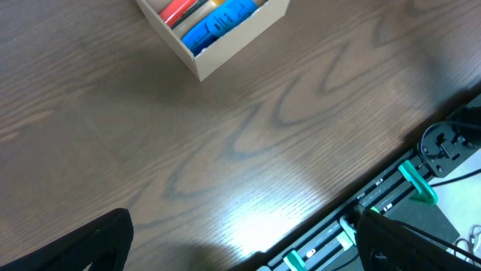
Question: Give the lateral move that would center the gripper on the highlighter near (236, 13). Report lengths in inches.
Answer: 0.4in left

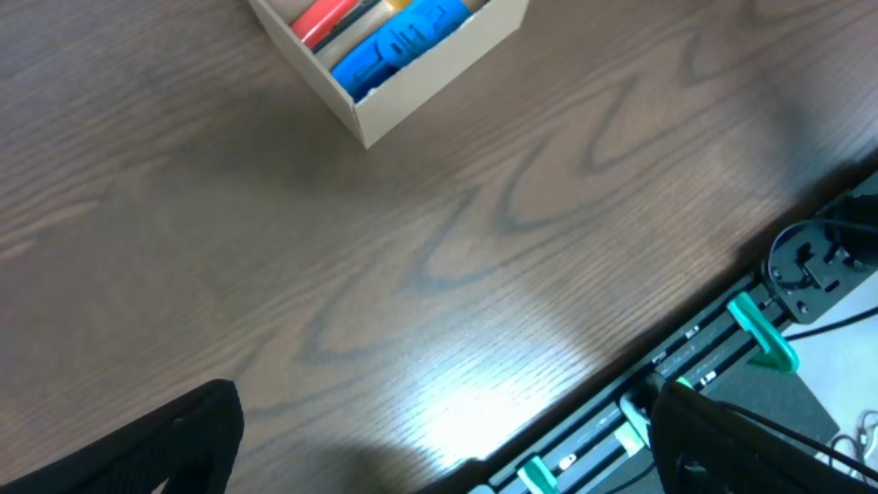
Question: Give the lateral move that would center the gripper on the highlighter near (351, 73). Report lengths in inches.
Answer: 3.2in left

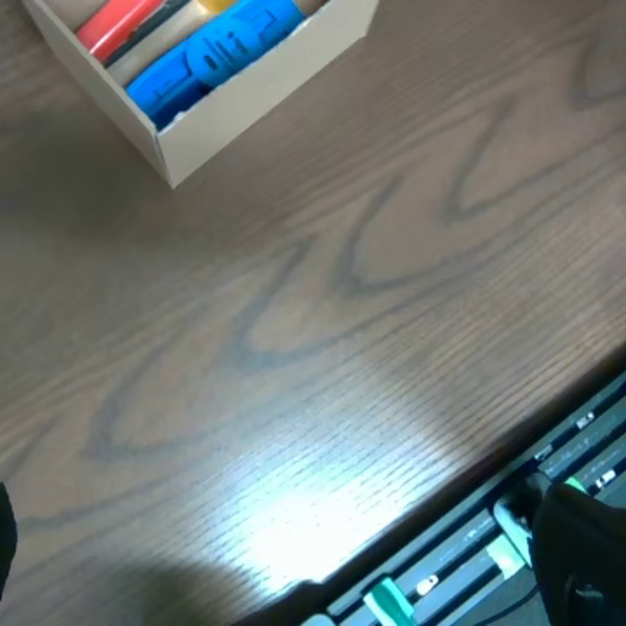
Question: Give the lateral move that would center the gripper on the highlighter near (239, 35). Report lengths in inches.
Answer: 0.8in left

